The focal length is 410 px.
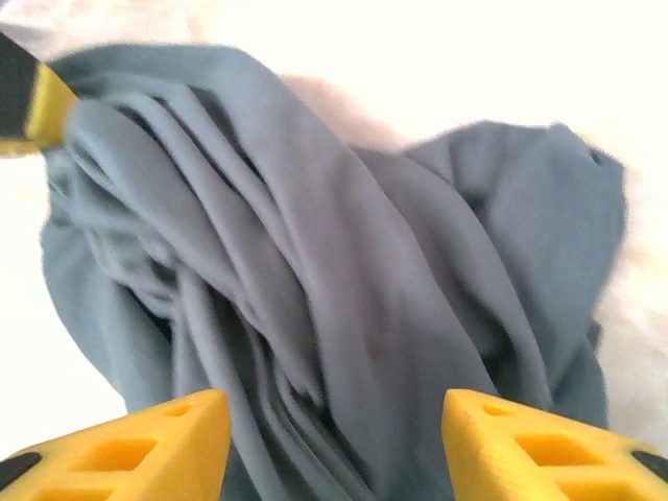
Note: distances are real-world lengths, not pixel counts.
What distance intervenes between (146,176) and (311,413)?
0.11 m

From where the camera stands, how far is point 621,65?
242 millimetres

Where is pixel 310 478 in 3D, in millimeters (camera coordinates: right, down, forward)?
(-9, 83, 152)

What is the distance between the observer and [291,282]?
0.524 ft

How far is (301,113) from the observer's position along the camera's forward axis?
180 millimetres

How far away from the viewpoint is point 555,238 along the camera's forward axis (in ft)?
0.64

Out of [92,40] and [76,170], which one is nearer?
[76,170]

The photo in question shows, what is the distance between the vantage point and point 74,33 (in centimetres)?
42.6

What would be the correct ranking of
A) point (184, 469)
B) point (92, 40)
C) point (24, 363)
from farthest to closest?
point (92, 40) > point (24, 363) > point (184, 469)

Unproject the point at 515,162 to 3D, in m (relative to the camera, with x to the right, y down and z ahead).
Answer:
(0.096, -0.049, 0.216)

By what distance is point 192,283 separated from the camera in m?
0.16

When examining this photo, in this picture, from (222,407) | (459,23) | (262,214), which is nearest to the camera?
(222,407)

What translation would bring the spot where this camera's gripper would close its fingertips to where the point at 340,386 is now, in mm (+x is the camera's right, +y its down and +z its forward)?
(2, 13, 58)

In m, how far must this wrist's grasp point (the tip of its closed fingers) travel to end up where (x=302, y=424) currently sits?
0.07

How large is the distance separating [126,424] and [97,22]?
0.49 metres

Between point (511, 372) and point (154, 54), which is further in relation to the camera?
point (154, 54)

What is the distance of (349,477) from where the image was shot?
0.15 meters

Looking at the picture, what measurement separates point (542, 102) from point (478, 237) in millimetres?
118

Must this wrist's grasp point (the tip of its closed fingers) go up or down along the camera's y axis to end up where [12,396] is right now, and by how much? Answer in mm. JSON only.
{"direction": "down", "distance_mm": 55}

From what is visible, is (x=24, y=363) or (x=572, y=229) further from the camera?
(x=24, y=363)

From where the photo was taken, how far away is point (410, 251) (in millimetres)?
164

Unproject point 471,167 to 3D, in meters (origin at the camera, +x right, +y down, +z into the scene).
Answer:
(0.074, -0.047, 0.221)

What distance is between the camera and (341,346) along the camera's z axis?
152mm

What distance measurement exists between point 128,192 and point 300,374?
94 millimetres

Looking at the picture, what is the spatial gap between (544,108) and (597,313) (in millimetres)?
127

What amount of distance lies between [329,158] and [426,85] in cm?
14.0

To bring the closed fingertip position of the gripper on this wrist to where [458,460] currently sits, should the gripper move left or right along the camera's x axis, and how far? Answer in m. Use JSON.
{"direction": "right", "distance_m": 0.025}
